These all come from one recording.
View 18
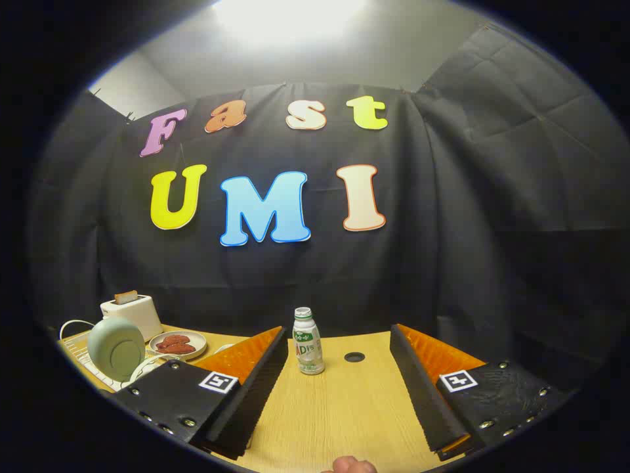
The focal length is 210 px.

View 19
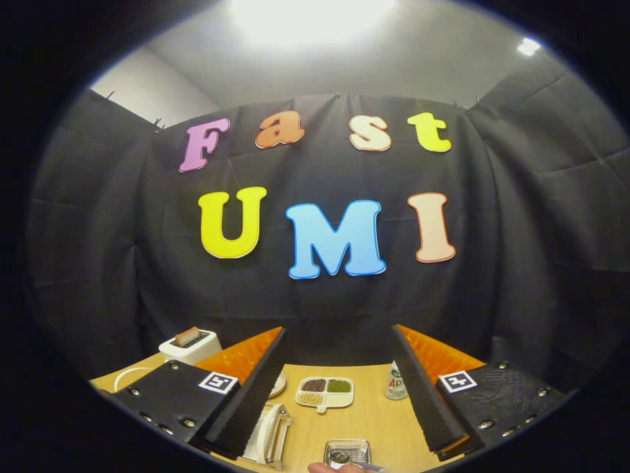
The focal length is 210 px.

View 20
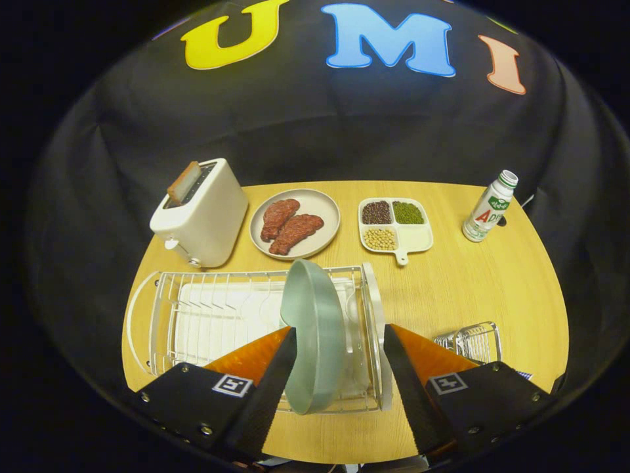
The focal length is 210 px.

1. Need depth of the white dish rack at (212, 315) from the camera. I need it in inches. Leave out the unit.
14
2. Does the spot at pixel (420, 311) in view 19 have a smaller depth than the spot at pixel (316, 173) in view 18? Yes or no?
Yes.
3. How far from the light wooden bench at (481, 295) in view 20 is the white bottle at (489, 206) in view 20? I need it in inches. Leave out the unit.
8
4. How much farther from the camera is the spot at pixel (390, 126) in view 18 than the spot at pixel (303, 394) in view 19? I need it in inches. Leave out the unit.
15
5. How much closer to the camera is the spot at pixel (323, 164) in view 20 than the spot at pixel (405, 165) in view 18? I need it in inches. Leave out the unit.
7
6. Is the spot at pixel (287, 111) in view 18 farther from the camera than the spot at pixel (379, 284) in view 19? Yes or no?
Yes.
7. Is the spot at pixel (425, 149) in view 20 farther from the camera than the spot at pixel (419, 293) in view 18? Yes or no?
No.
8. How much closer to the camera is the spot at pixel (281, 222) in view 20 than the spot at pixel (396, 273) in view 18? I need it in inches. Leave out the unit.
11
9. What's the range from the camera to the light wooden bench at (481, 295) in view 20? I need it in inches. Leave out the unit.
12
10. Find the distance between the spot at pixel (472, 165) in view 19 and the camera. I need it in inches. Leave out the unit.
28
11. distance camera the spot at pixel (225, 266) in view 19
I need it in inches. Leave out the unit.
30
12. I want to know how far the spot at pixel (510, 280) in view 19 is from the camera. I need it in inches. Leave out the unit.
21
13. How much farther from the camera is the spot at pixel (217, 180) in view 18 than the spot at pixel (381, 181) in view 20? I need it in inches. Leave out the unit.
9
